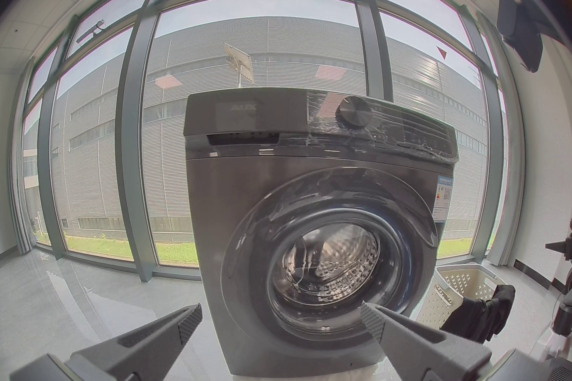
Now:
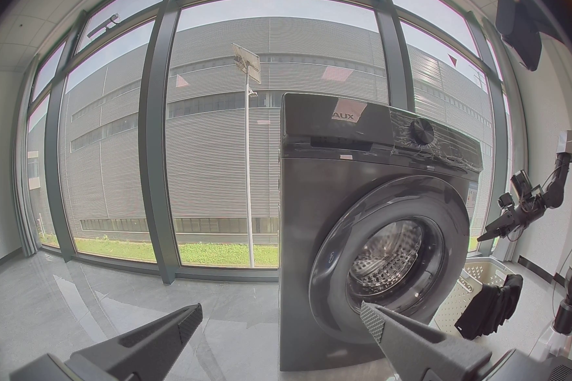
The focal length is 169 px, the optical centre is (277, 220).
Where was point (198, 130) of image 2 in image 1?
[171, 132]
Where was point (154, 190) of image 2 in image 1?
[130, 191]
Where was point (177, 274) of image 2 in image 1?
[154, 273]
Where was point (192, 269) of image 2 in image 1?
[168, 268]
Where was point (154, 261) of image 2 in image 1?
[132, 259]
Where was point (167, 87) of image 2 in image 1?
[145, 90]
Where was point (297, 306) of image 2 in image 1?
[224, 310]
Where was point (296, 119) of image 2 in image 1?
[196, 118]
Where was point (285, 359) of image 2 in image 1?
[232, 362]
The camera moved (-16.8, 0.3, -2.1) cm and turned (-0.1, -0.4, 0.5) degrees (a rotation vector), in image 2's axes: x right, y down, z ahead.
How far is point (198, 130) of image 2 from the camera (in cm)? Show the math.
Same point in image 1: (171, 132)
Lens distortion: too large to triangulate
Depth ≈ 85.9 cm
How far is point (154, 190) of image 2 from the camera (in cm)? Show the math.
Same point in image 1: (130, 191)
Lens distortion: too large to triangulate
Depth ≈ 83.7 cm
